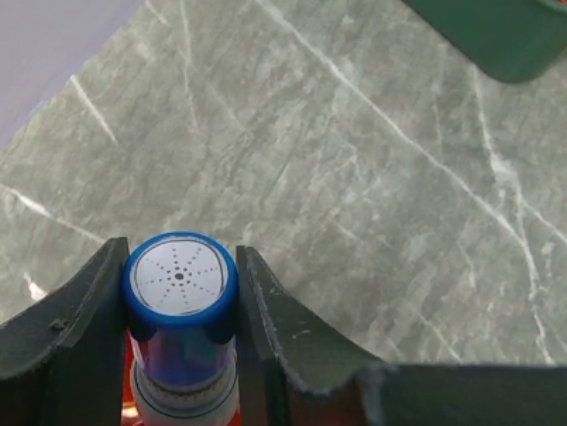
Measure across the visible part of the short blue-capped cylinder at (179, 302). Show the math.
Physical size ≈ 4.0 cm
Endpoints: (179, 232), (179, 388)
Apparent size = 388 − 232 = 156 px
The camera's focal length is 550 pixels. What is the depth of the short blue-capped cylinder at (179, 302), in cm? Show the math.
Depth = focal length × physical size ÷ apparent size = 550 × 4.0 ÷ 156 = 14.1 cm
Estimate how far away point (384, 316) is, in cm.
31.2
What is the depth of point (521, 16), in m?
0.307
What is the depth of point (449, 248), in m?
0.325
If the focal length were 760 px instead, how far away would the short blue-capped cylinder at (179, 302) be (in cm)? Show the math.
Depth = focal length × physical size ÷ apparent size = 760 × 4.0 ÷ 156 = 19.5 cm
